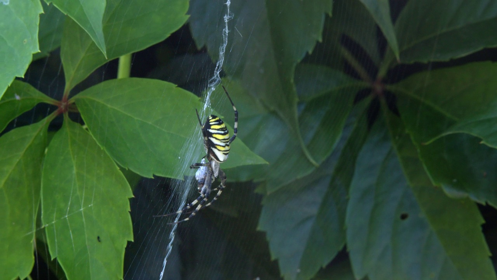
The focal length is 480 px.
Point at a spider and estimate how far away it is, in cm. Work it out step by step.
Pixel: (211, 160)
Endpoints: (191, 217), (227, 91)
Apparent size = sqrt((227 - 191)**2 + (217 - 91)**2) = 131 px
Real size ~ 3.7 cm
Distance = focal length * real size / apparent size = 480 * 3.7 / 131 = 13.6 cm
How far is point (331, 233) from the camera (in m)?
0.17
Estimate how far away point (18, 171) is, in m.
0.10
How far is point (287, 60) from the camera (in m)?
0.13
